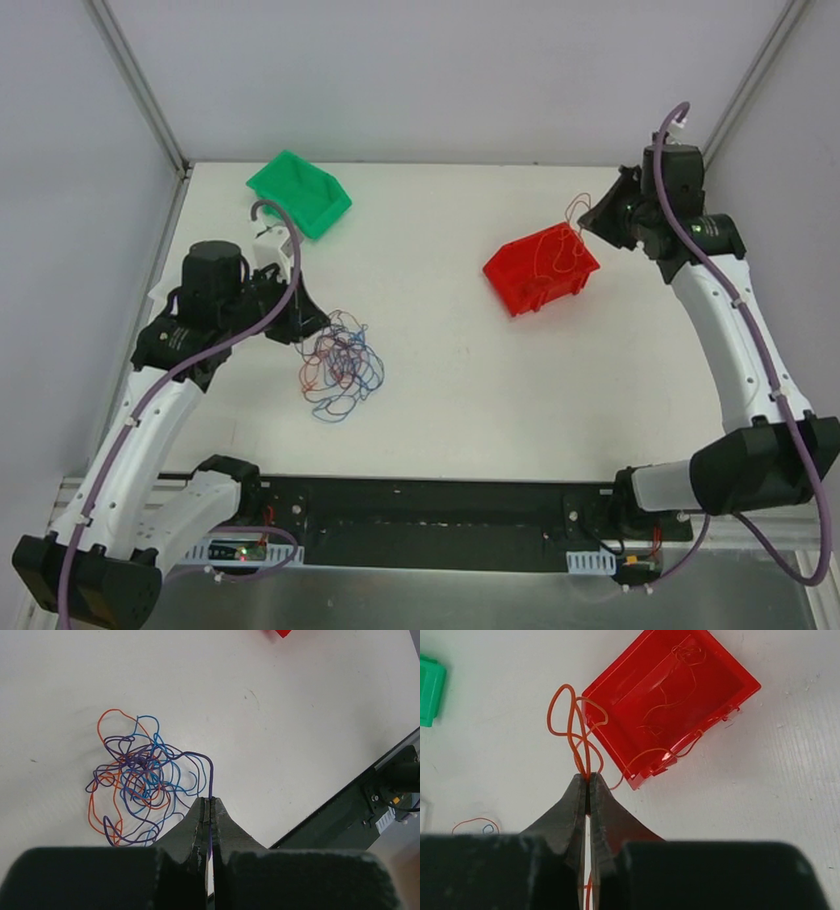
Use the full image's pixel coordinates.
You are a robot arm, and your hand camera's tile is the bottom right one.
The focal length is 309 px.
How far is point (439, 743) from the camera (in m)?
0.616
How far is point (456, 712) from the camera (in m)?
0.584
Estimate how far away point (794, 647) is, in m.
0.320
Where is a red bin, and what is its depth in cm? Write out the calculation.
Position in the image: (710, 688)
Edges: (608, 751), (718, 642)
Span in the image = sqrt((718 - 608)**2 + (751 - 642)**2) = 155 px
Real span ~ 17.3 cm
Distance = focal length * real span / span in the image = 309 * 17.3 / 155 = 34.5 cm
